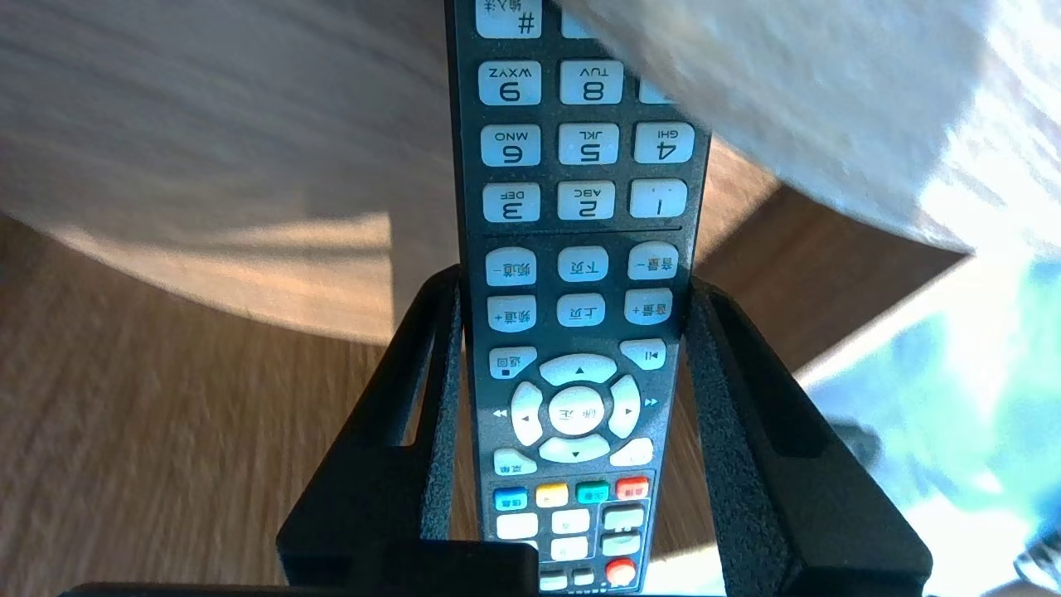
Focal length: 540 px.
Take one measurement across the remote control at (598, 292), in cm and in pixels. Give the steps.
Physical size ≈ 5.0 cm
Edge pixels: (463, 300), (688, 288)
Apparent size = sqrt((688 - 463)^2 + (300 - 288)^2) = 225 px
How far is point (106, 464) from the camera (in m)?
0.139
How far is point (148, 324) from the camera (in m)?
0.169
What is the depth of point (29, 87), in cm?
12.6
